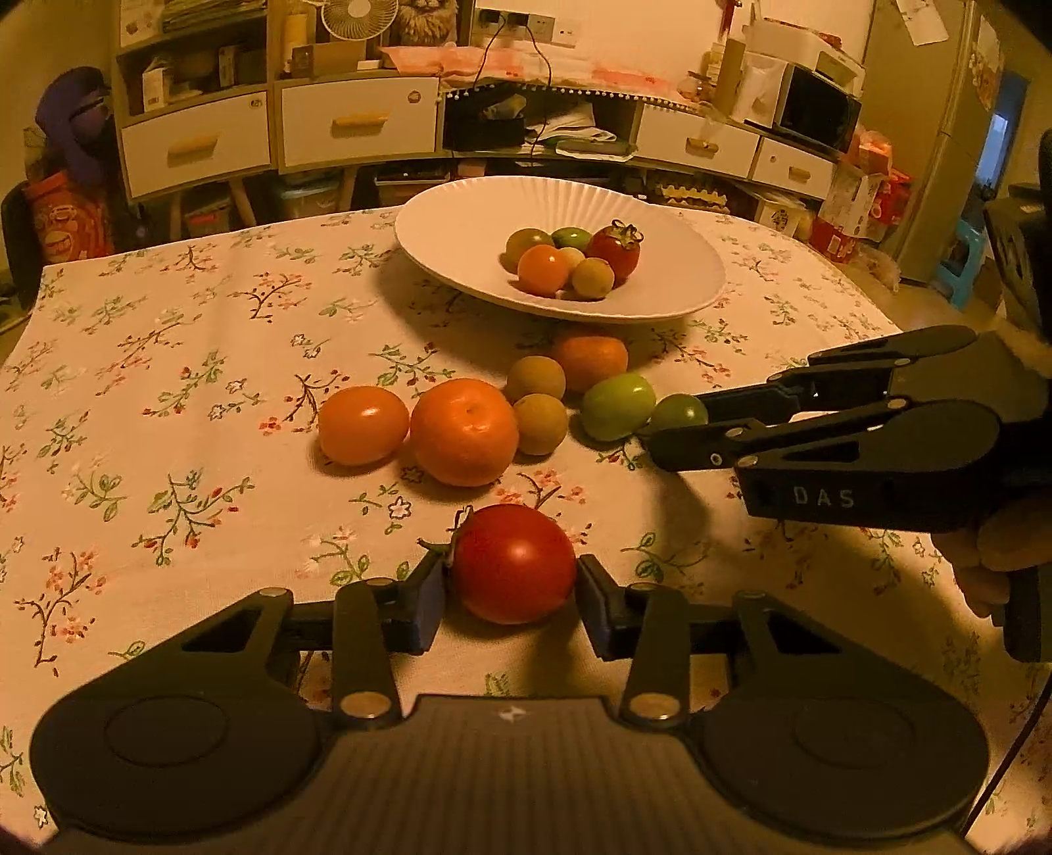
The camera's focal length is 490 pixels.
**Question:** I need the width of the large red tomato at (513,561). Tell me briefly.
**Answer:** About 3.2 centimetres, judging by the image.

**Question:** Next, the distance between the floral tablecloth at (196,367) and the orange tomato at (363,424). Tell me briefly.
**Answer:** Approximately 10.6 centimetres.

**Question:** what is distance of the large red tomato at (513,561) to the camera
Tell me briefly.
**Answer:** I'd say 11.6 centimetres.

